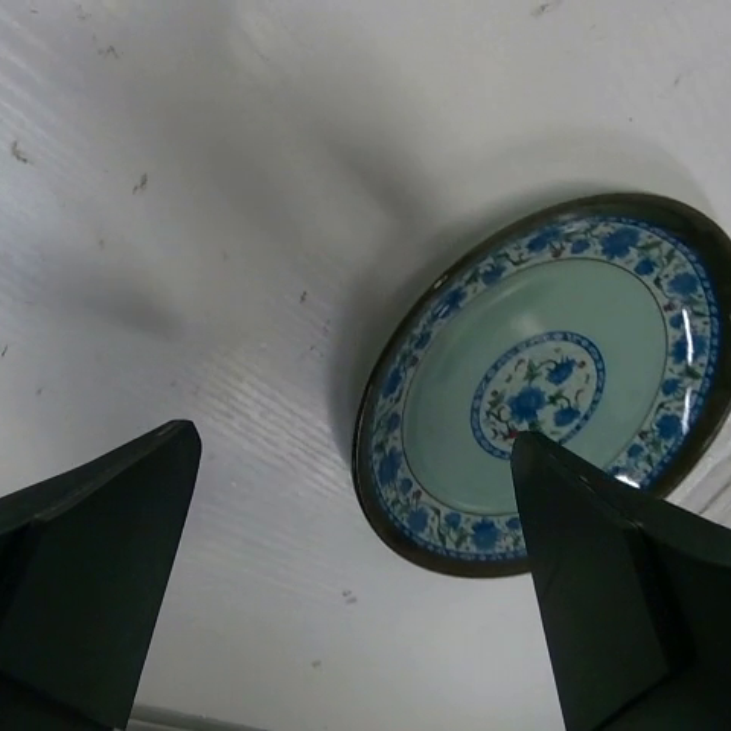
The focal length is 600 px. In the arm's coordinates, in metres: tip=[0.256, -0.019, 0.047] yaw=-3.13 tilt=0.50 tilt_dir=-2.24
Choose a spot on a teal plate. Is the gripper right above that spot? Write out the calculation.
Teal plate: at (591, 328)
Spot straight below the gripper: (314, 366)
Offset right in the picture ≈ 0.095 m
Offset up in the picture ≈ 0.002 m
Picture right, in the arm's axes = (cos(yaw), sin(yaw)) = (cos(-3.13), sin(-3.13)) = (-1.000, -0.012)
Picture up, in the arm's axes = (-sin(yaw), cos(yaw)) = (0.012, -1.000)
Move = offset right × picture right + offset up × picture up = 0.095 × (-1.000, -0.012) + 0.002 × (0.012, -1.000) = (-0.095, -0.003) m
Target = tip + move = (0.256, -0.019) + (-0.095, -0.003) = (0.161, -0.022) m
Length of the move = √((-0.095)² + (-0.003)²) = 0.095 m
Lined up (within 0.02 m)? 0.095 ≥ 0.02, so no
